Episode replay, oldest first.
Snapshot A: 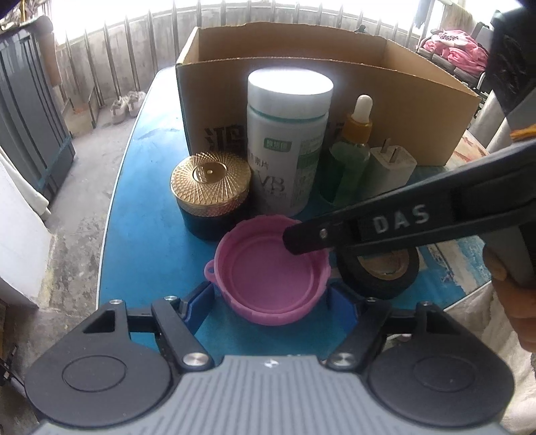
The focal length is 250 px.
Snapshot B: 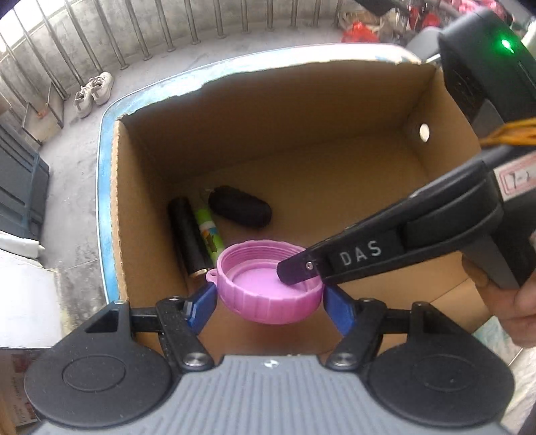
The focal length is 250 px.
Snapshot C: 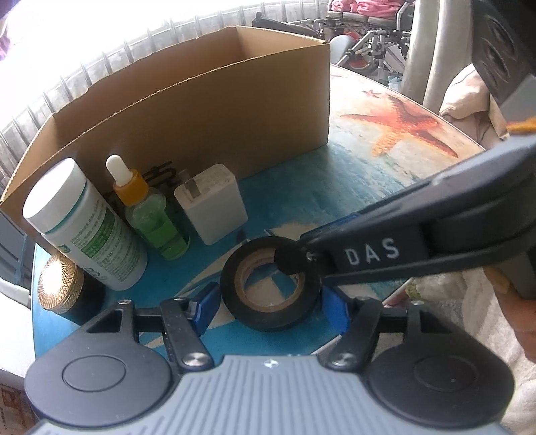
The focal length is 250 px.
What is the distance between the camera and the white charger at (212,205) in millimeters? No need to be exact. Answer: 172 mm
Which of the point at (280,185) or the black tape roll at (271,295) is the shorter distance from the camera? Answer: the black tape roll at (271,295)
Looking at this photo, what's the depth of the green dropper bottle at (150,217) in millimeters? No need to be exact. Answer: 153 mm
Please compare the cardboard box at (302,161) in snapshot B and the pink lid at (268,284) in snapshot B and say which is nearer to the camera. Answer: the pink lid
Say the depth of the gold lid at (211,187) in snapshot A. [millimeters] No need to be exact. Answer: 157 mm
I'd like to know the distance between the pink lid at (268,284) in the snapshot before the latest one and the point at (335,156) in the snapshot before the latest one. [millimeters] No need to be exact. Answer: 180 mm
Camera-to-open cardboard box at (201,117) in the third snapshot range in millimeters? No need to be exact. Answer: 167 mm
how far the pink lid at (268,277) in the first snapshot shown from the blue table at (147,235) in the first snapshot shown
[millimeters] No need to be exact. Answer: 108 mm
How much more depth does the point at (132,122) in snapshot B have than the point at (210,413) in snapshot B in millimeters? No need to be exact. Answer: 123 mm
